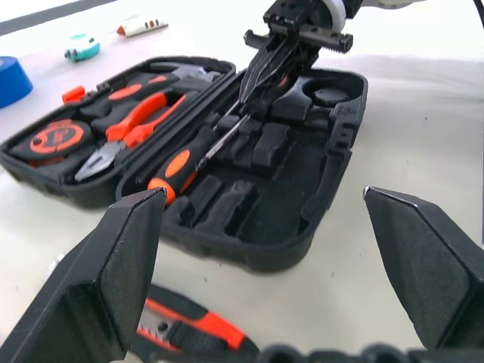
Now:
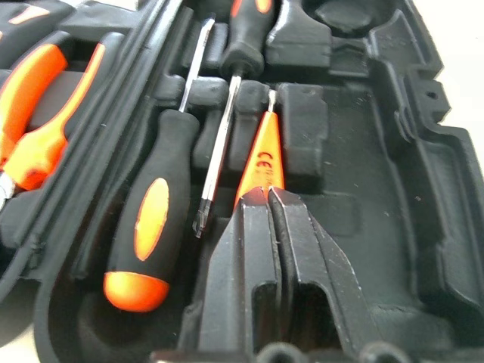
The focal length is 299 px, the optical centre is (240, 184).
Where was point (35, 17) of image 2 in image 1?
[160, 81]
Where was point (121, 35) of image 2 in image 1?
[196, 92]
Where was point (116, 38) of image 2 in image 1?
[193, 93]
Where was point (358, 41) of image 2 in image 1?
[329, 109]
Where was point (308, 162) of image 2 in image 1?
[263, 157]
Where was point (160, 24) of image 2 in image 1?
[218, 89]
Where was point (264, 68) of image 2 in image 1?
[265, 115]
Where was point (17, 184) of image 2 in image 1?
[126, 145]
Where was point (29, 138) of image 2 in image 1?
[137, 127]
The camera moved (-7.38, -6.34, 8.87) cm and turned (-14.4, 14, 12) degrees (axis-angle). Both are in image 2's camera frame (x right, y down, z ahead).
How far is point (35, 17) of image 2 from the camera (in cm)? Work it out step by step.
In image 1: (160, 81)
Lens distortion: small
Without the rotation = (160, 81) rotated by (14.4, -14, -12) degrees = (22, 1)
Disparity in y = 1 - 17 = -16 px
Pixels from centre = 1 - 184 = -183 px
Depth = (focal length * move down - pixels from centre * move ahead) / disparity = (299 * (-6.34) - (-183) * 8.87) / (-16) = (-1895.66 - (-1623.21)) / (-16) = -272.45 / (-16) = 17.0 cm
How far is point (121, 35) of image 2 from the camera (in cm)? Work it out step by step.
In image 1: (196, 92)
Lens distortion: small
Without the rotation = (196, 92) rotated by (14.4, -14, -12) degrees = (75, 11)
Disparity in x = 75 - 121 = -46 px
Pixels from centre = 75 - 240 = -165 px
Depth = (focal length * move right - pixels from centre * move ahead) / disparity = (299 * (-7.38) - (-165) * 8.87) / (-46) = (-2206.62 - (-1463.55)) / (-46) = -743.07 / (-46) = 16.2 cm
